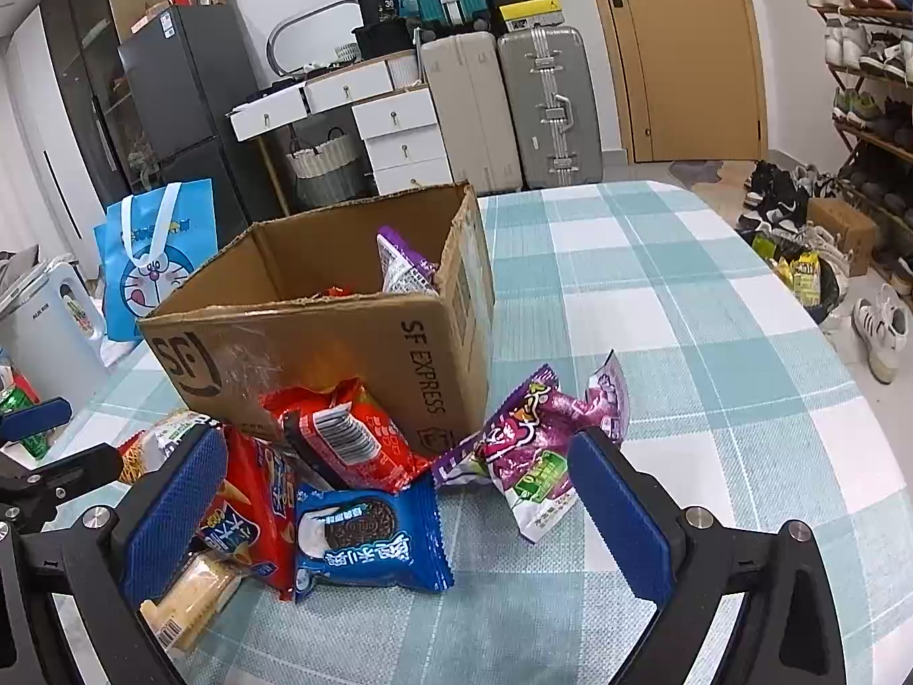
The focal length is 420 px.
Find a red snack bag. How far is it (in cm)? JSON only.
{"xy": [349, 433], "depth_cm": 17.2}
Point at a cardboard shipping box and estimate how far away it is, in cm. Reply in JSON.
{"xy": [248, 329], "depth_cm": 19.2}
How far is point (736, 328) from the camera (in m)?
0.221
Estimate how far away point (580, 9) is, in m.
1.483
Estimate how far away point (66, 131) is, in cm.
202.6
